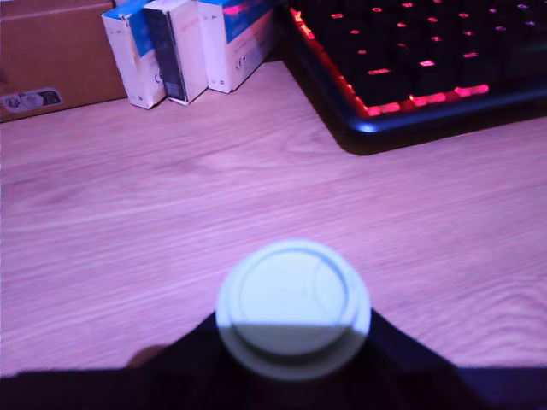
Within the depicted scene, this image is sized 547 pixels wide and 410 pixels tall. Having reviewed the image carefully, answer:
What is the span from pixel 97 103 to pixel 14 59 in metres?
0.045

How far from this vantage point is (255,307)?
8.2 cm

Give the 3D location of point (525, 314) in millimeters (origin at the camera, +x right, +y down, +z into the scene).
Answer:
(83, 36, 130)

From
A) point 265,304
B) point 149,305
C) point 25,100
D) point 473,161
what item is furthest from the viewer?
point 25,100

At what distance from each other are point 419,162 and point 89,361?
16.0 cm

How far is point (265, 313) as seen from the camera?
0.081 metres

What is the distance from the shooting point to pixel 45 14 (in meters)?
0.191

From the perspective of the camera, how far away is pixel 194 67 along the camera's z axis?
221 millimetres

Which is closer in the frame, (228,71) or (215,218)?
(215,218)

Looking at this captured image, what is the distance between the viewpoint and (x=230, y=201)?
0.172 meters

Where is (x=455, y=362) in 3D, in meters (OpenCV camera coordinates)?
(0.055, 0.047, 0.119)

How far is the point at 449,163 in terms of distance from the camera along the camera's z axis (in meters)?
0.186

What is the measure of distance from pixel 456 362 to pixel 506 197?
84mm

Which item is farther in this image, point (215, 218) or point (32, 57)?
point (32, 57)

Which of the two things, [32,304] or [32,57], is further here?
[32,57]

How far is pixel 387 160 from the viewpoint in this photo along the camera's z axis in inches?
7.44

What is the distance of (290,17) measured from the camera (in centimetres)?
23.4

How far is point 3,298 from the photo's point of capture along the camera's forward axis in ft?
0.458

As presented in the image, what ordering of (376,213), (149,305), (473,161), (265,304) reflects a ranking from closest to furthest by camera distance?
(265,304) < (149,305) < (376,213) < (473,161)

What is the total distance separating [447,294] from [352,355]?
0.241 ft

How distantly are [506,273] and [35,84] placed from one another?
0.796 ft

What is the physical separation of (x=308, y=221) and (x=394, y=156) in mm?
62

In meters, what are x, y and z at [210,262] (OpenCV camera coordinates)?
(-0.025, 0.021, 0.148)
